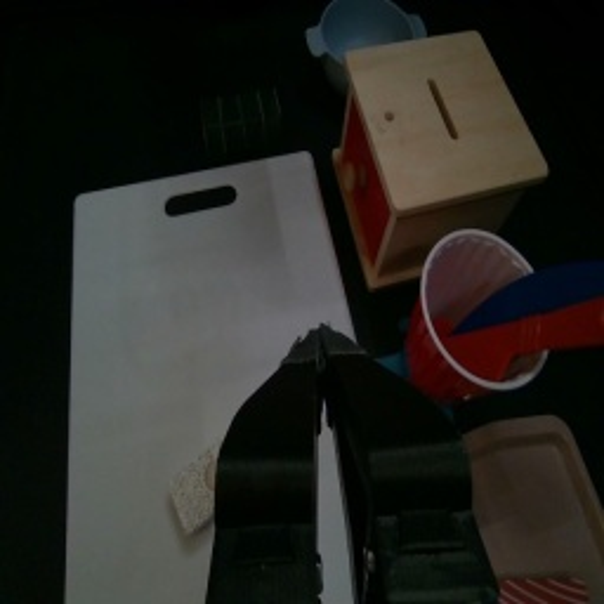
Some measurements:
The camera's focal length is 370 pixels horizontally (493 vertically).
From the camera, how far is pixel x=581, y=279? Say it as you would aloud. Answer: twenty-five centimetres
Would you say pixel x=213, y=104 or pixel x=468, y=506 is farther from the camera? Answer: pixel x=213, y=104
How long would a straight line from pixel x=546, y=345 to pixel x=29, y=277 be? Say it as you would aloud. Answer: forty-seven centimetres
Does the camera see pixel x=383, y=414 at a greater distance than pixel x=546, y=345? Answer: no
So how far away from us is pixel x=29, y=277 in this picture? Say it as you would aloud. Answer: thirty-eight centimetres
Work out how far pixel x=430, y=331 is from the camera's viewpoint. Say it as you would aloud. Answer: twenty-nine centimetres
